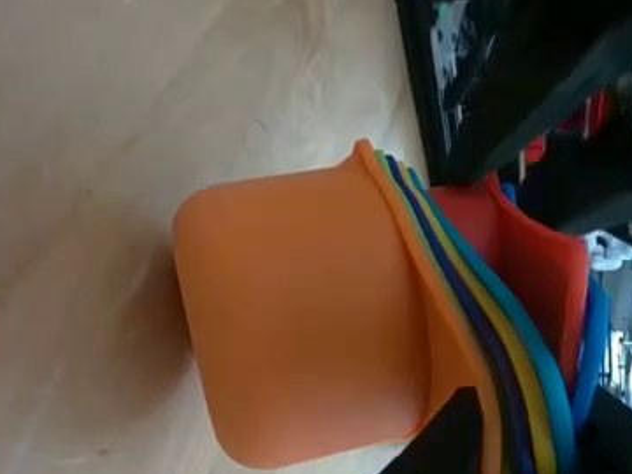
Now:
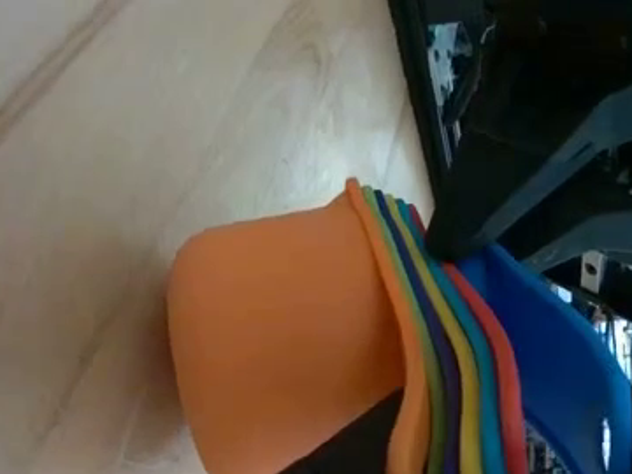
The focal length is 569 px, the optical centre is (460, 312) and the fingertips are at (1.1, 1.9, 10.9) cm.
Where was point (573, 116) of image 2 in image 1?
[579, 46]
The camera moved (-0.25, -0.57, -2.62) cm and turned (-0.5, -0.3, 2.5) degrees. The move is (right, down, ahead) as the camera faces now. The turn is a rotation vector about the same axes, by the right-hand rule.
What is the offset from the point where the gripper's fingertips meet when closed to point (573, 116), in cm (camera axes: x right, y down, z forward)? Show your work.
Match in image 1: (579, 46)
Lens distortion: small
Without the rotation = (579, 46) rotated by (0.5, 0.3, -2.5) degrees = (571, 35)
Shift in y = 35 - 116 = -81 px
Pixels from centre = 35 - 312 = -277 px
Depth = (focal length × move down - pixels from centre × move ahead) / shift = (569 × (-0.57) - (-277) × (-2.62)) / (-81) = (-324.33 - 725.74) / (-81) = -1050.07 / (-81) = 13.0 cm
Right of the camera = (x - centre x) × depth / focal length = (573 - 460) × 13.0 / 569 = 2.6 cm
Down from the camera = (y - centre y) × depth / focal length = (116 - 312) × 13.0 / 569 = -4.5 cm
Offset = (right, down, depth) - fingertips = (2.6, -4.5, 13.0) - (1.1, 1.9, 10.9) = (1.5, -6.4, 2.1) cm
Would closing now pinch that exact spot? no
